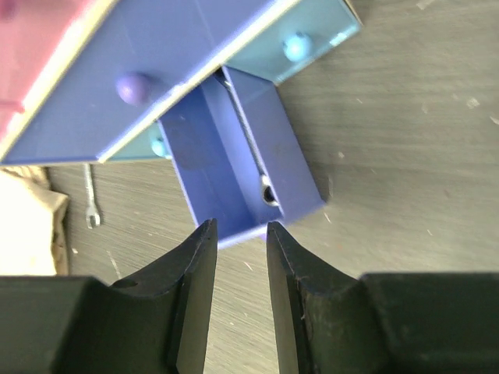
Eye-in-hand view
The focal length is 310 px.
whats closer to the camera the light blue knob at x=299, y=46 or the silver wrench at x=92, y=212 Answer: light blue knob
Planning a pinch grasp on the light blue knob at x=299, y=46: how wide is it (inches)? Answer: 0.7
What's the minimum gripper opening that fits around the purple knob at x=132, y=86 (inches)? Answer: 0.7
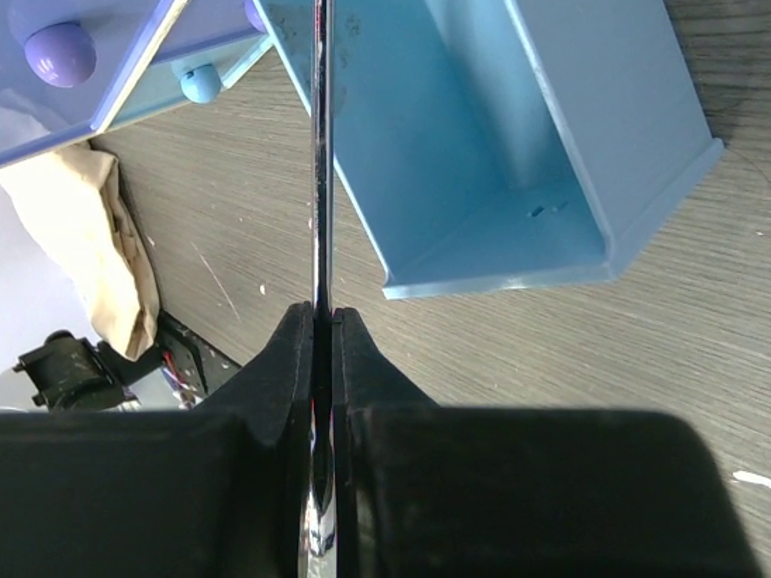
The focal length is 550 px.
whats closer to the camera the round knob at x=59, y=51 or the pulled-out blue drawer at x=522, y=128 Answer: round knob
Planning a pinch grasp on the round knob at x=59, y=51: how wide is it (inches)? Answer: 0.7
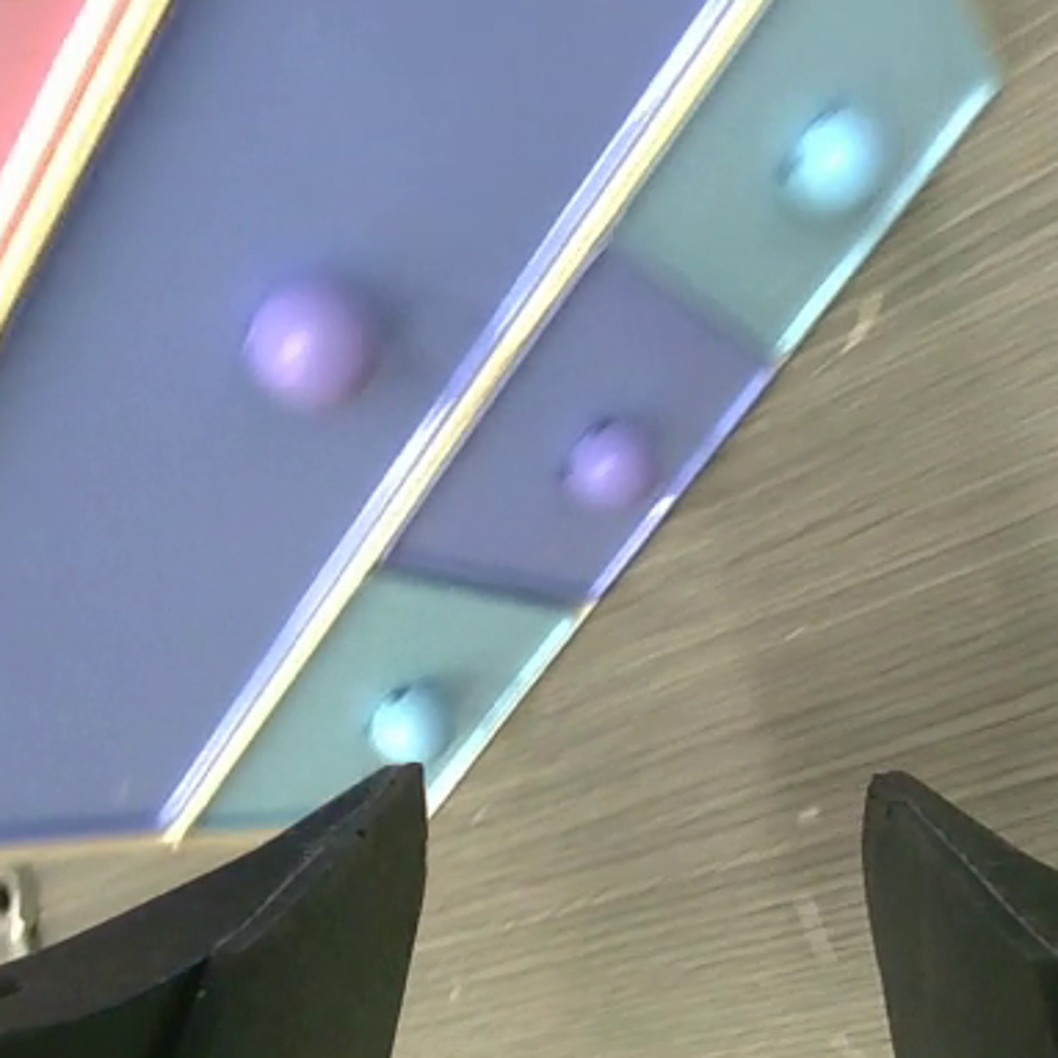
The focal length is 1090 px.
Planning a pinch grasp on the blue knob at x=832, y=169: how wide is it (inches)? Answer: 0.9
